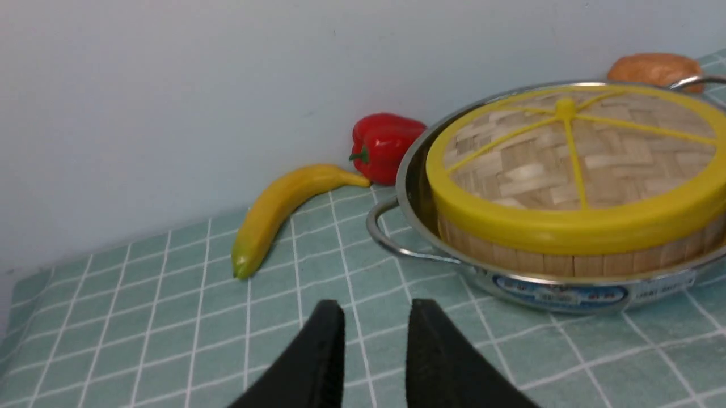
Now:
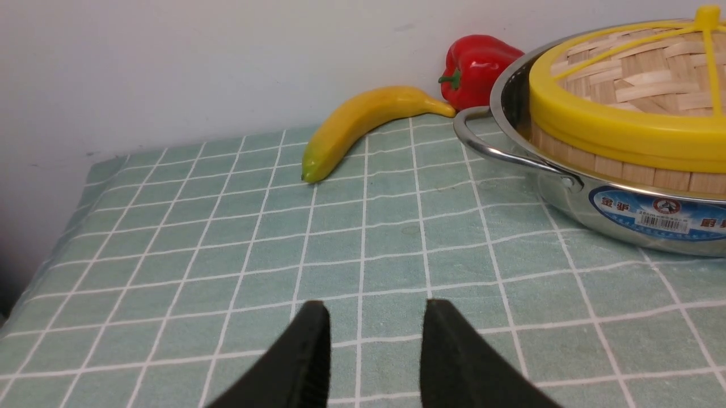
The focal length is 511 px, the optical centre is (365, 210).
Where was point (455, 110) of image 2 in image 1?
[369, 181]
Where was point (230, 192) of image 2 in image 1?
[164, 298]
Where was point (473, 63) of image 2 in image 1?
[377, 142]
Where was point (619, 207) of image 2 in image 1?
[519, 288]
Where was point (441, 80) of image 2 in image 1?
[352, 158]
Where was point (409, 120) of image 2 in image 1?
[329, 194]
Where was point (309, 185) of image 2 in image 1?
[243, 279]
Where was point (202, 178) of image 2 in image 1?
[133, 285]
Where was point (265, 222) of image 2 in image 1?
[203, 328]
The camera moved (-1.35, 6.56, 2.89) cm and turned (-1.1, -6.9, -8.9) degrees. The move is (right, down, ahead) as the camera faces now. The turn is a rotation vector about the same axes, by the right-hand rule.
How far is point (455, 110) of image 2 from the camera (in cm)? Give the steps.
Same point in image 1: (369, 181)
Lens distortion: small
Without the rotation = (369, 181) rotated by (1.1, 6.9, 8.9) degrees = (436, 177)
Parallax in y = 177 - 110 = 67 px
Pixels from centre = 177 - 210 = -33 px
Depth = (focal length * move down - pixels from centre * move ahead) / parallax = (511 * 6.56 - (-33) * 2.89) / 67 = (3352.16 - (-95.37)) / 67 = 3447.53 / 67 = 51.5 cm
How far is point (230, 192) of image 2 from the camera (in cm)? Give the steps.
Same point in image 1: (164, 298)
Lens distortion: small
Without the rotation = (164, 298) rotated by (1.1, 6.9, 8.9) degrees = (223, 259)
Parallax in y = 259 - 192 = 67 px
Pixels from centre = 259 - 210 = 49 px
Depth = (focal length * move down - pixels from centre * move ahead) / parallax = (511 * 6.56 - 49 * 2.89) / 67 = (3352.16 - 141.61) / 67 = 3210.55 / 67 = 47.9 cm
